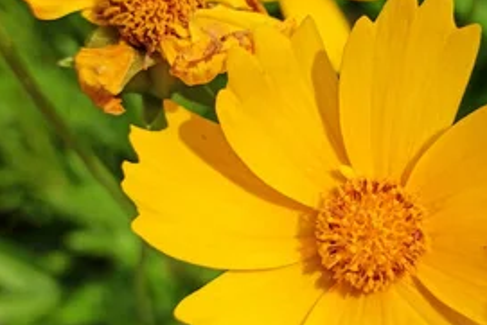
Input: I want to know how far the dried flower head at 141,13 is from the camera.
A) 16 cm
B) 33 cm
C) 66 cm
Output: A)
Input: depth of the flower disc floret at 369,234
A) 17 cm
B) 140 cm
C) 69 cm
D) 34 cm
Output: A)
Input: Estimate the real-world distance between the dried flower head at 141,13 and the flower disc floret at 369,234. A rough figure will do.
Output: 3 cm.
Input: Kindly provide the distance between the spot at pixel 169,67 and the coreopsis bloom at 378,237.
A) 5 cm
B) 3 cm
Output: B)
